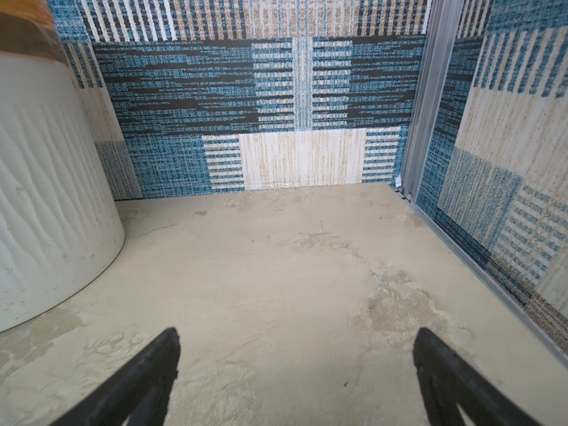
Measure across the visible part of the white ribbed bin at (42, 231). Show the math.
Real size ≈ 23.4 cm
Edge pixels: (42, 58), (42, 312)
Size in the image = 312 - 58 = 254 px
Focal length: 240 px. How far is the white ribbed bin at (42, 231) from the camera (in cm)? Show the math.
Depth = focal length · real size / size in the image = 240 · 23.4 / 254 = 22.1 cm
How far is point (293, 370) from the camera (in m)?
0.21
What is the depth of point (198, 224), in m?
0.39
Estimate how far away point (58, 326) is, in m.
0.24
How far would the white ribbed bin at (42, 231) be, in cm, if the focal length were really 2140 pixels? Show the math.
Depth = focal length · real size / size in the image = 2140 · 23.4 / 254 = 197.1 cm
